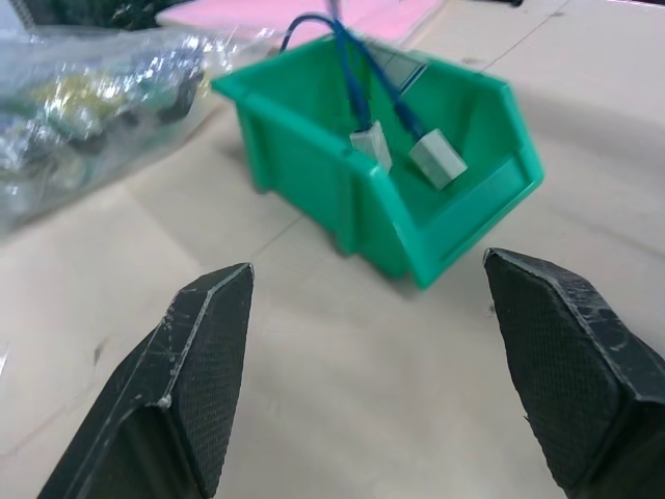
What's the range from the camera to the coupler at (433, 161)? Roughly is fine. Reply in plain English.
In camera coordinates, the coupler at (433, 161) has a depth of 26 centimetres.
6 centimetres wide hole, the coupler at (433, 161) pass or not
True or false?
true
